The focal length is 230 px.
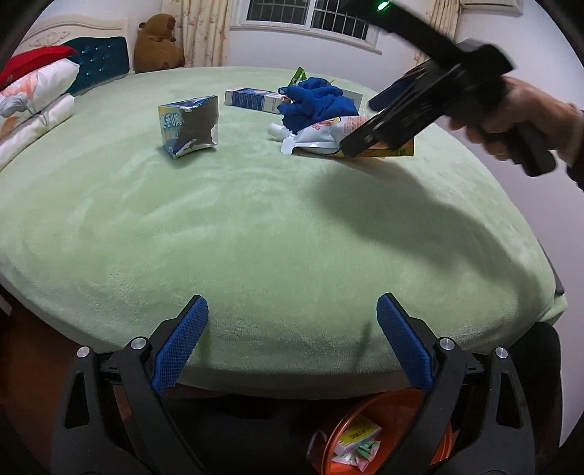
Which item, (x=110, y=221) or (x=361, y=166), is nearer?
(x=110, y=221)

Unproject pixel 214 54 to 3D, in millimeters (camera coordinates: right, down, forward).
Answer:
(-716, -1667, 1435)

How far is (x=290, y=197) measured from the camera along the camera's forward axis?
16.8 cm

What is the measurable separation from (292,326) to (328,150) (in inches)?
7.10

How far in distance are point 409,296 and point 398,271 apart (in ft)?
0.06

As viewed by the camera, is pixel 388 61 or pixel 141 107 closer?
pixel 141 107

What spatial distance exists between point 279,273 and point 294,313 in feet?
0.08

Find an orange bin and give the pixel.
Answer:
(365, 435)

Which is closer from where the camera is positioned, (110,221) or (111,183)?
(110,221)

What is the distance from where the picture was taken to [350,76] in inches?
67.12

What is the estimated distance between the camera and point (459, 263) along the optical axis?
14.9cm

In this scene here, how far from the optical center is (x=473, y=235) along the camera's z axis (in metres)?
0.18

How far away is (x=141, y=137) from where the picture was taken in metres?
0.23

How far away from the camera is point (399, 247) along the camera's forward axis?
148 millimetres

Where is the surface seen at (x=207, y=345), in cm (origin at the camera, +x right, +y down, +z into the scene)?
(-4.2, 5.2, 9.6)

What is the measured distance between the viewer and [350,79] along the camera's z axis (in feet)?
5.64

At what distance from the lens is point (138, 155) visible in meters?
0.19

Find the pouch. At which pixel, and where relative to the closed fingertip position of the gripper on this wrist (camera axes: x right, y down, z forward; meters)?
[318, 135], offset (0.025, -0.138, 0.078)

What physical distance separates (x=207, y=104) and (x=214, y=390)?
22.5 centimetres
